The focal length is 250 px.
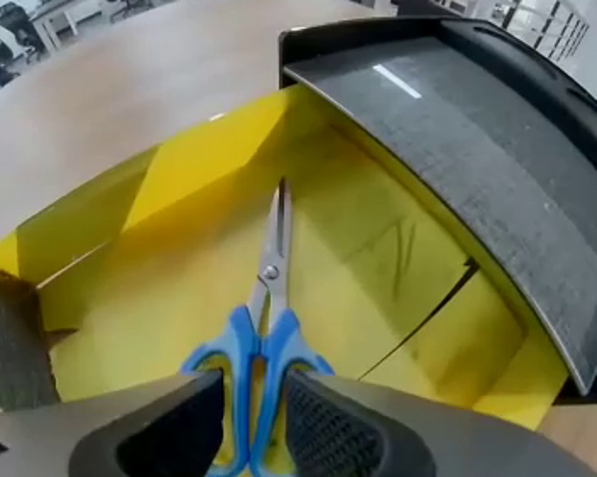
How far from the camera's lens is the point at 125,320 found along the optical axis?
0.417 feet

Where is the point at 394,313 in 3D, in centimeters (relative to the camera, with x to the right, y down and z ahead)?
(5.6, 4.3, 14.3)

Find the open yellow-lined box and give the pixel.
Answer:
[163, 186]

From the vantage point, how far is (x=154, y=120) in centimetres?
19.9

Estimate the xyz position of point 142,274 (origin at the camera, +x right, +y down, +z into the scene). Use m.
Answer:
(-0.090, 0.021, 0.131)

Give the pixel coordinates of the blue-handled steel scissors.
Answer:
[264,313]

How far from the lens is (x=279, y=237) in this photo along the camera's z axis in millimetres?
155

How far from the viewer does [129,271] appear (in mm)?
131

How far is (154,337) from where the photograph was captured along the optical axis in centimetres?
12.7

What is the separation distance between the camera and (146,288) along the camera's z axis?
0.426 feet

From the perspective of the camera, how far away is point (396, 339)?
0.142 metres

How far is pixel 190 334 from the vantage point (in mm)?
131

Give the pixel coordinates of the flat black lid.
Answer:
(477, 175)
